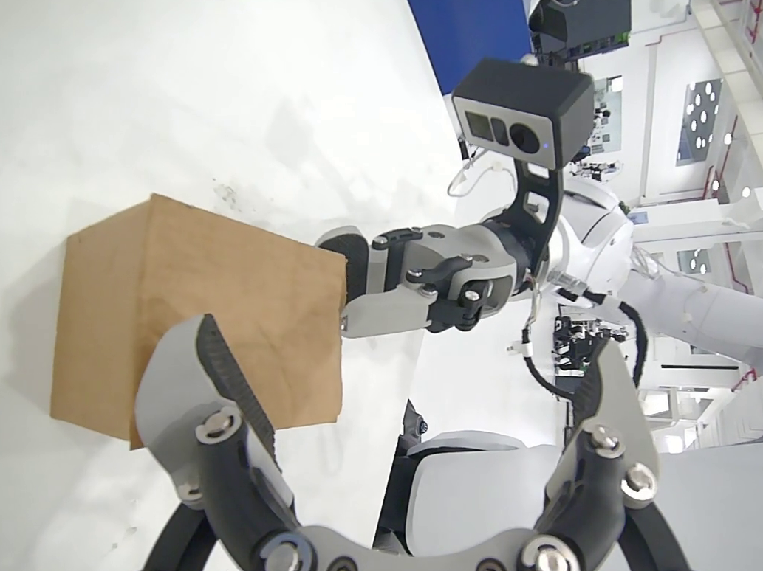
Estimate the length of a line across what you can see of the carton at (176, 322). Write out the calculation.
True span ~ 11.7 cm
Endpoints: (57, 318), (339, 329)
Span in the image = sqrt((339 - 57)**2 + (329 - 318)**2) = 282 px
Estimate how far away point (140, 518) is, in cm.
16.9
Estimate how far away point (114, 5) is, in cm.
15.5
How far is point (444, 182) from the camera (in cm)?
52.3
